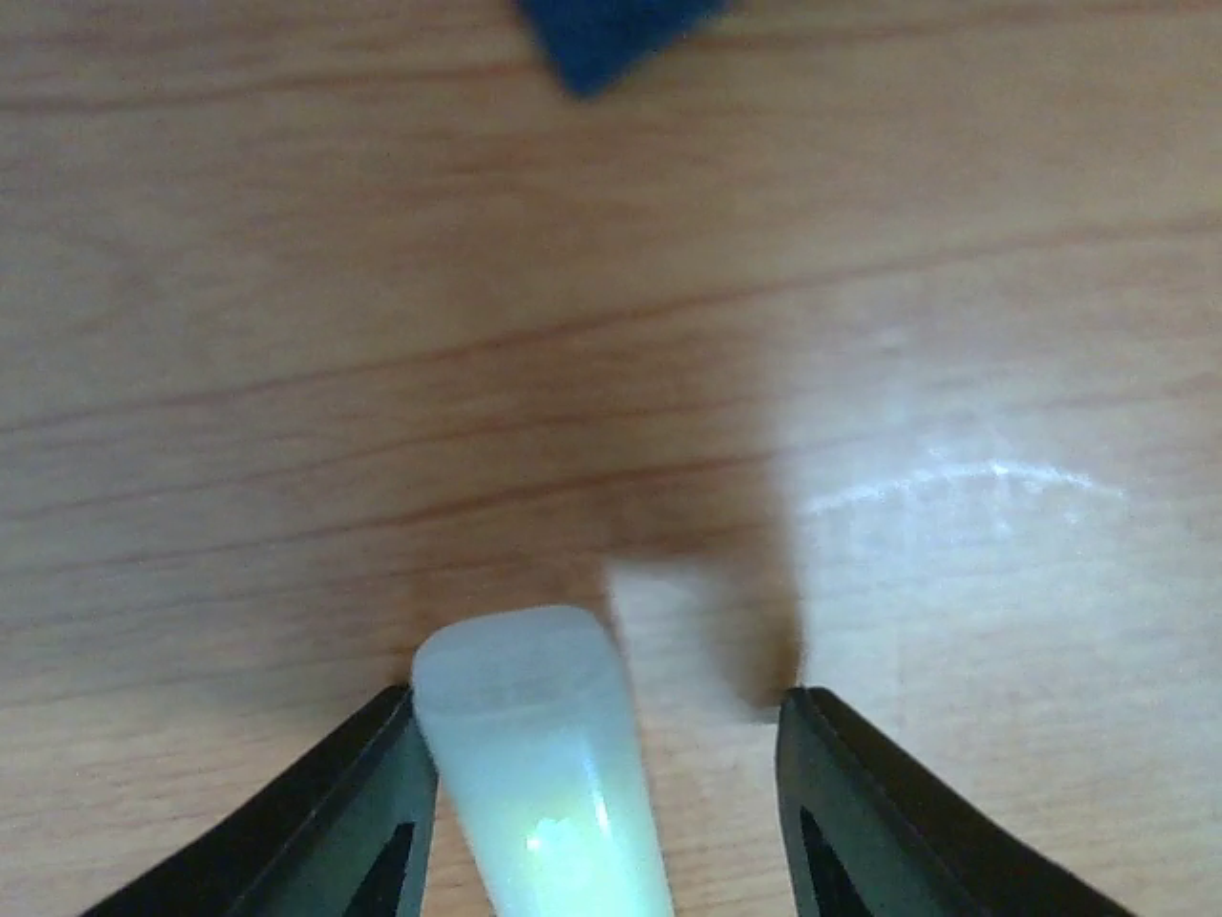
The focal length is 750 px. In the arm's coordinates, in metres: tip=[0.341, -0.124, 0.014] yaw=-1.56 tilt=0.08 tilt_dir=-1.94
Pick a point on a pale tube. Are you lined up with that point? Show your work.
Pale tube: pixel (524, 705)
Where the gripper would land: (609, 731)
Error right in the picture ~ -0.010 m
Error up in the picture ~ 0.014 m
Picture right, in the arm's axes = (cos(yaw), sin(yaw)) = (cos(-1.56), sin(-1.56)) = (0.011, -1.000)
Picture up, in the arm's axes = (-sin(yaw), cos(yaw)) = (1.000, 0.011)
Move = error right * picture right + error up * picture up = -0.010 * (0.011, -1.000) + 0.014 * (1.000, 0.011) = (0.014, 0.010) m
New position = tip + move = (0.341, -0.124) + (0.014, 0.010) = (0.355, -0.114) m
Distance to move = sqrt(0.014**2 + 0.010**2) = 0.017 m
Lined up (within 0.02 m)? 0.017 < 0.02, so yes
